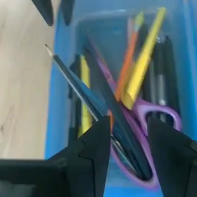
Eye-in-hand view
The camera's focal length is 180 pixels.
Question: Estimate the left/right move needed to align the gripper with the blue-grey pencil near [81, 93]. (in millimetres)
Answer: 40 millimetres left

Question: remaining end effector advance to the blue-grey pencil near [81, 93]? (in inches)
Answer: 2.4 inches

